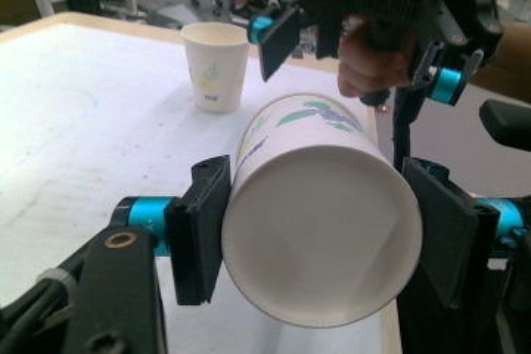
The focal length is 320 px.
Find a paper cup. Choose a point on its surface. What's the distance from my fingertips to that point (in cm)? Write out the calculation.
Where the fingertips would meet: at (315, 197), depth: about 11.4 cm
Paper cup: at (323, 223), depth: about 8.3 cm
Forward = object depth - fingertip depth = 8.3 - 11.4 = -3.1 cm
Right of the fingertips: about 0.0 cm
Down from the fingertips: about 0.5 cm
Total distance = sqrt(forward^2 + right^2 + down^2) = sqrt((-3.1)^2 + 0.0^2 + 0.5^2) = 3.1 cm
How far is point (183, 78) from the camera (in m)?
0.421
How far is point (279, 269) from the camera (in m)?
0.085
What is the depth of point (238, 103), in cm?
37.2
